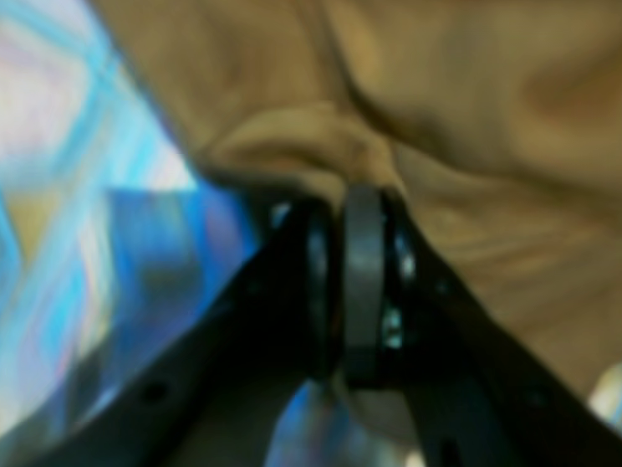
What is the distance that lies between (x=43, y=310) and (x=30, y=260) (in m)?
0.01

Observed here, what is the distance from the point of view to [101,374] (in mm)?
120

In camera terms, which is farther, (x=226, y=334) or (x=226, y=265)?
(x=226, y=265)

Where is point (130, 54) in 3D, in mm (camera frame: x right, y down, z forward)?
(-40, -40, 107)

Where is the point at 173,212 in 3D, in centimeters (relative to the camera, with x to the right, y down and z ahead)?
(-3.3, -0.5, 11.4)

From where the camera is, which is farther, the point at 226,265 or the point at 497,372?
the point at 226,265

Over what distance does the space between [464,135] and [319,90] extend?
3.9 centimetres

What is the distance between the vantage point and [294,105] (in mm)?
112

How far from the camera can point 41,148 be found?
0.11 metres

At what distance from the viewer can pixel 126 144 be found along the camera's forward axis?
11.1 cm

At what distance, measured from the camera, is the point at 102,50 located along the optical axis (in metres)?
0.11

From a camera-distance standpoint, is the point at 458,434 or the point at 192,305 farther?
the point at 192,305

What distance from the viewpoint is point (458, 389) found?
0.07 m

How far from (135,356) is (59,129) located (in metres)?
0.06

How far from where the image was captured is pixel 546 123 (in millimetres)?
119

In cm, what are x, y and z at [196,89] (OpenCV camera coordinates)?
(-2.5, -3.2, 10.6)

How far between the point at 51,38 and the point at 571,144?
13.1cm

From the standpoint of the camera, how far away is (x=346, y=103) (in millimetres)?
116

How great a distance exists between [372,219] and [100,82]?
6.8 centimetres

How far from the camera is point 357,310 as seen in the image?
9.5cm
